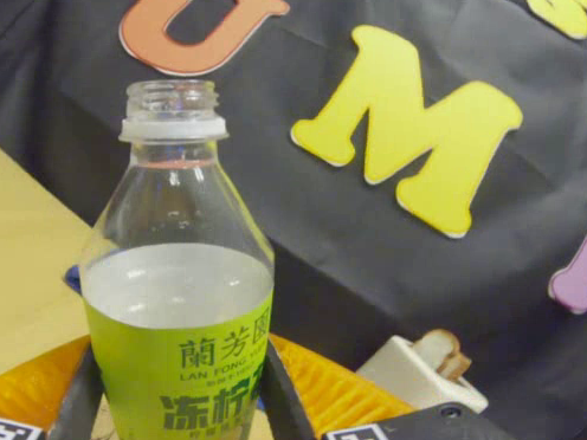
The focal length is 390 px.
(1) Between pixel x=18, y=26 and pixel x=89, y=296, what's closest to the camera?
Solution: Pixel x=89, y=296
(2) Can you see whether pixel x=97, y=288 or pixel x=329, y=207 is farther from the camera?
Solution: Pixel x=329, y=207
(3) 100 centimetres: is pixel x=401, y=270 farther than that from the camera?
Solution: No
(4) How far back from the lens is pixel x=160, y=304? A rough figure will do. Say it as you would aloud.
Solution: Nine centimetres
